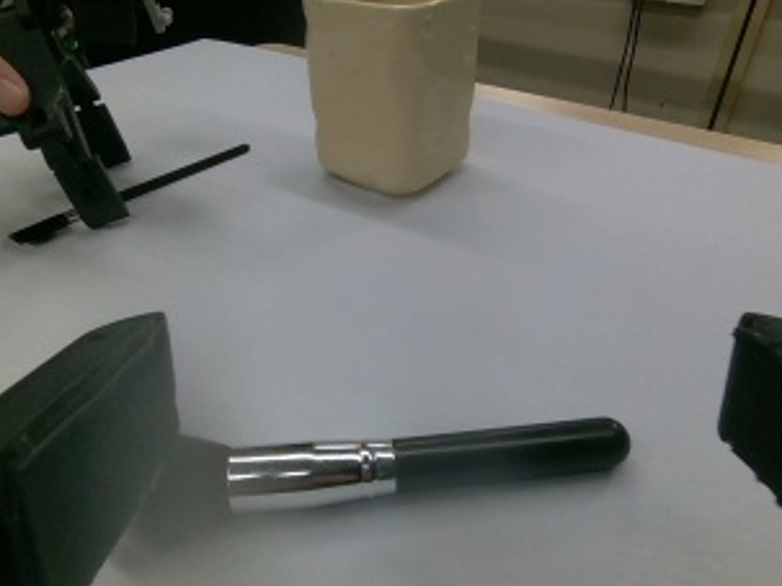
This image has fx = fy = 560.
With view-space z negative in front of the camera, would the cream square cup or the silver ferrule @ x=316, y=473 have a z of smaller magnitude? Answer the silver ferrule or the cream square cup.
The silver ferrule
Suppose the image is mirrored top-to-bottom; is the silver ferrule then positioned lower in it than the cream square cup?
No
